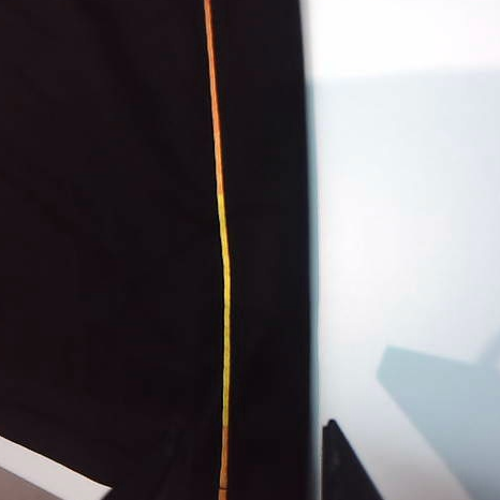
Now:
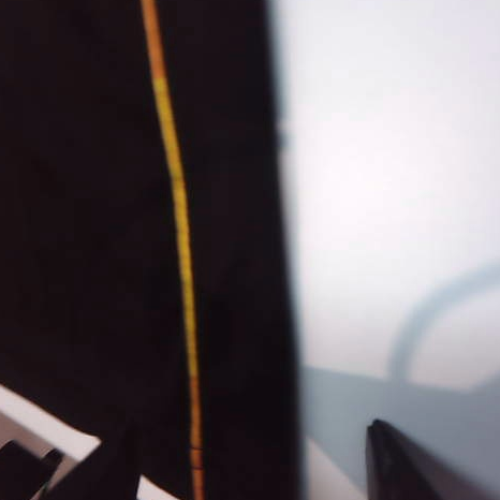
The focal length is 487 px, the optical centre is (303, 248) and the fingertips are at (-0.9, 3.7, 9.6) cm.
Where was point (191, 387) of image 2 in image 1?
[223, 435]
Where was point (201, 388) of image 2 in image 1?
[229, 436]
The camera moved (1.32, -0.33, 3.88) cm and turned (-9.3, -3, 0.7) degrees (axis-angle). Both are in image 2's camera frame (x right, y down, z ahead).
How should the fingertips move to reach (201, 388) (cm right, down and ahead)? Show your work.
Same point in image 1: (229, 436)
Lens distortion: small
Without the rotation = (229, 436) rotated by (9.3, 3, -0.7) degrees = (260, 350)
Shift in x = 260 − 201 = 59 px
Pixels from centre = 260 − 303 = -43 px
Depth = (focal length × move right − pixels from centre × move ahead) / shift = (487 × 1.32 − (-43) × 3.88) / 59 = (642.84 − (-166.84)) / 59 = 809.68 / 59 = 13.7 cm
Right of the camera = (x − centre x) × depth / focal length = (201 − 303) × 13.7 / 487 = -2.9 cm
Down from the camera = (y − centre y) × depth / focal length = (388 − 248) × 13.7 / 487 = 3.9 cm
Offset = (right, down, depth) − fingertips = (-2.9, 3.9, 13.7) − (-0.9, 3.7, 9.6) = (-2.0, 0.2, 4.1) cm
Between the fingers? no
